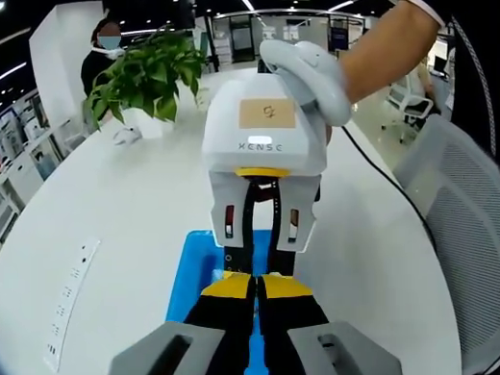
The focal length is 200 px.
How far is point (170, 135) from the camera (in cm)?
58.7
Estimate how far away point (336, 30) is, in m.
4.027
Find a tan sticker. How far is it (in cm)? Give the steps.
Position in the image: (275, 112)
Edges: (239, 114), (294, 112)
Apparent size = sqrt((294 - 239)^2 + (114 - 112)^2) = 55 px
Physical size ≈ 2.5 cm
Depth = focal length * physical size / apparent size = 200 * 2.5 / 55 = 9.1 cm
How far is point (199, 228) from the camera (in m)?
0.303
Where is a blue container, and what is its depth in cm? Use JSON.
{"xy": [200, 266], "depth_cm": 24.0}
